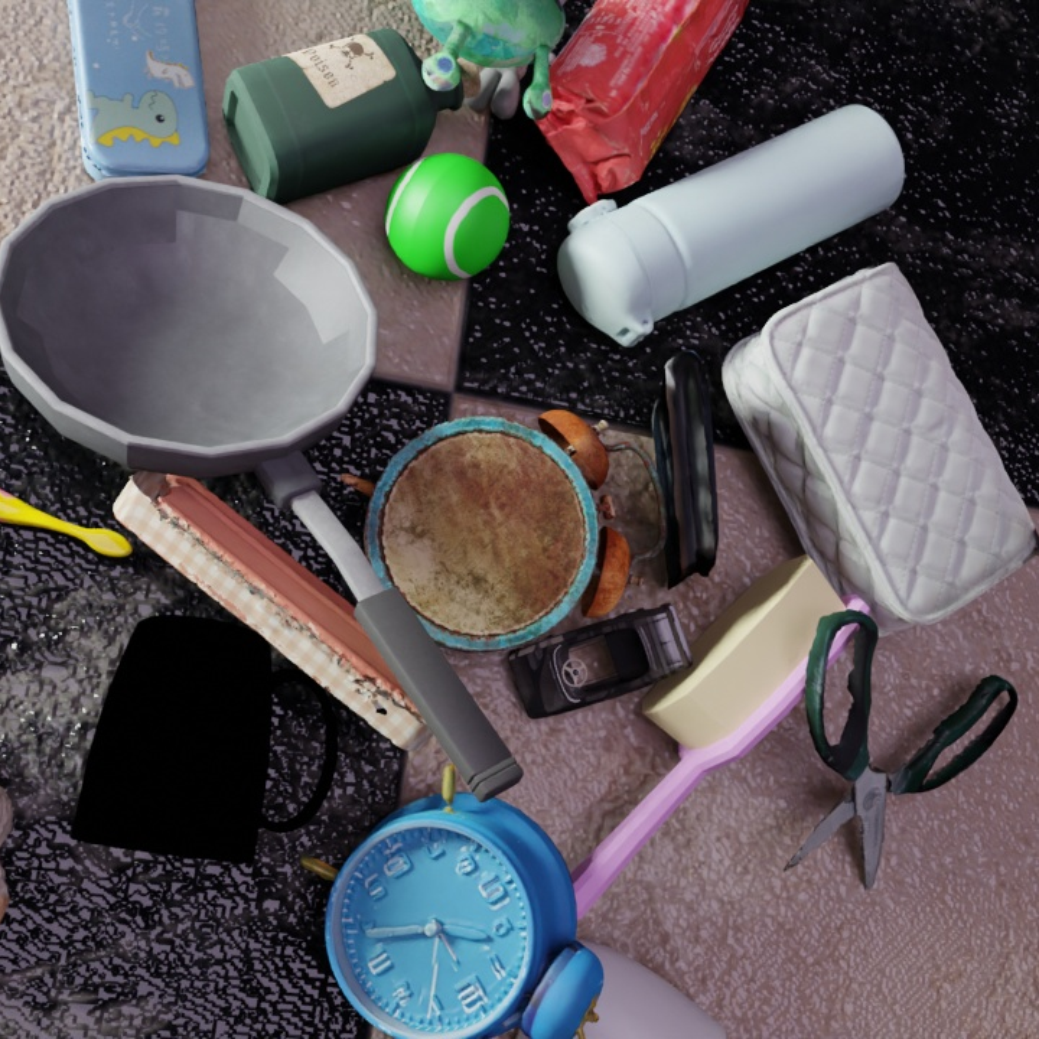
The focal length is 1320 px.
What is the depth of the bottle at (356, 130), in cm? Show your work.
Opposite edges: (236, 159), (460, 90)
True span across the view: about 12.2 cm
Span in pixels = sqrt((460 - 236)^2 + (159 - 90)^2) = 234 px
Depth = focal length * true span / span in pixels = 1320 * 12.2 / 234 = 68.8 cm
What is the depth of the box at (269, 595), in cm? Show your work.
Opposite edges: (124, 487), (426, 730)
True span across the view: about 18.4 cm
Span in pixels = sqrt((426 - 124)^2 + (730 - 487)^2) = 388 px
Depth = focal length * true span / span in pixels = 1320 * 18.4 / 388 = 62.6 cm
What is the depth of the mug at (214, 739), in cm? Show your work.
Opposite edges: (87, 752), (338, 751)
True span across the view: about 11.6 cm
Span in pixels = sqrt((338 - 87)^2 + (752 - 751)^2) = 251 px
Depth = focal length * true span / span in pixels = 1320 * 11.6 / 251 = 61.0 cm
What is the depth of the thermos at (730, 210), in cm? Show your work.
Opposite edges: (569, 297), (889, 125)
True span across the view: about 20.4 cm
Span in pixels = sqrt((889 - 569)^2 + (297 - 125)^2) = 363 px
Depth = focal length * true span / span in pixels = 1320 * 20.4 / 363 = 74.2 cm
